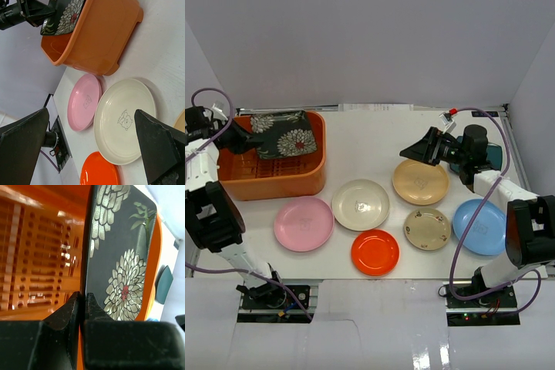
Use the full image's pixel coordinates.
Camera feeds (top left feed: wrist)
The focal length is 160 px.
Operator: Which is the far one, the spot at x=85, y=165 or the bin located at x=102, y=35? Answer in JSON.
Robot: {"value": "spot at x=85, y=165"}
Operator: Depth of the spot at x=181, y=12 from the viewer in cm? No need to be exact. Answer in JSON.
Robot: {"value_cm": 33}
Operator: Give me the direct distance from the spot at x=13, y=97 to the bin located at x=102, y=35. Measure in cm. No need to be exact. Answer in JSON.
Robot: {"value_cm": 66}
